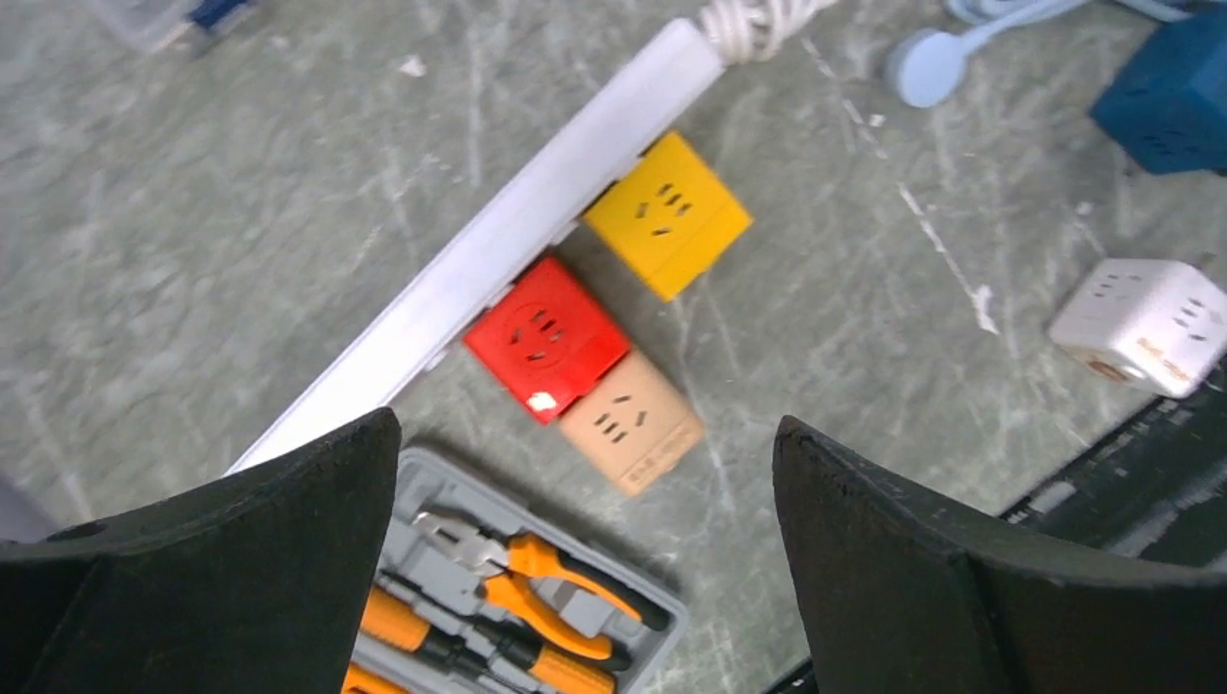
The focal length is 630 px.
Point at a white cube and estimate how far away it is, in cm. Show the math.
Pixel: (1139, 326)
Endpoints: (1110, 377), (1191, 266)
Size in the image = sqrt((1191 - 1110)^2 + (377 - 266)^2) = 137 px
True size: about 7.1 cm
Distance from the camera = focal length * true size / size in the image = 630 * 7.1 / 137 = 32.6 cm
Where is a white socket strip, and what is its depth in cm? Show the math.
Pixel: (521, 223)
Endpoints: (452, 241), (502, 291)
Size in the image = sqrt((502 - 452)^2 + (291 - 241)^2) = 71 px
True size: about 3.1 cm
Distance from the camera = focal length * true size / size in the image = 630 * 3.1 / 71 = 27.5 cm
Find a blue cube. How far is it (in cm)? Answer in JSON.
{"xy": [1161, 109], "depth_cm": 32.5}
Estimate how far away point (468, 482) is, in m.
0.351
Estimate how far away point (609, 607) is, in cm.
37.3
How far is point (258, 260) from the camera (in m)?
0.341
